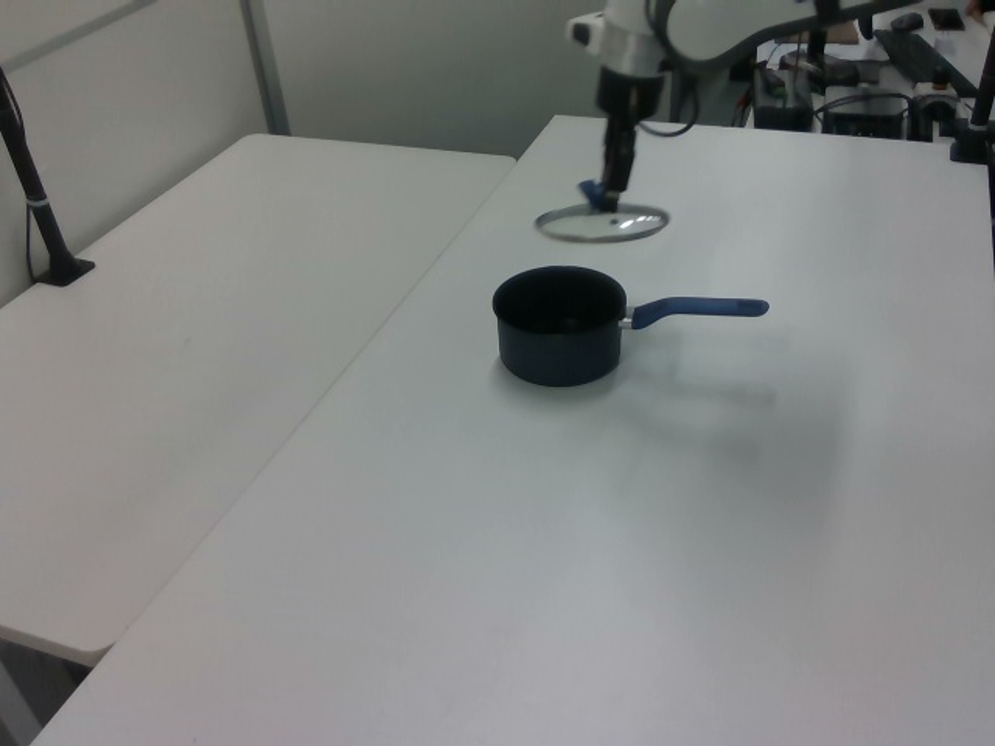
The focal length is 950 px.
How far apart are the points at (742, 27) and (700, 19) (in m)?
0.039
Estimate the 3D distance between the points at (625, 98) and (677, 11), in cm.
17.7
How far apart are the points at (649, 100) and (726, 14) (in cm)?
19.8
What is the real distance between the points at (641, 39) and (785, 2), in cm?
18.7
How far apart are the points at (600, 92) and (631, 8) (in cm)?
10.9
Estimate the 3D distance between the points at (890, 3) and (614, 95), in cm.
31.4
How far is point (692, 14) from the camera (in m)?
0.885
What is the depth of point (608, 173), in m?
1.099
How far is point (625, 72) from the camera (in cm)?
103.9
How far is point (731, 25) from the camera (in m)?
0.881
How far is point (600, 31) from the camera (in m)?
1.043
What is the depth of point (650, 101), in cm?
107.2
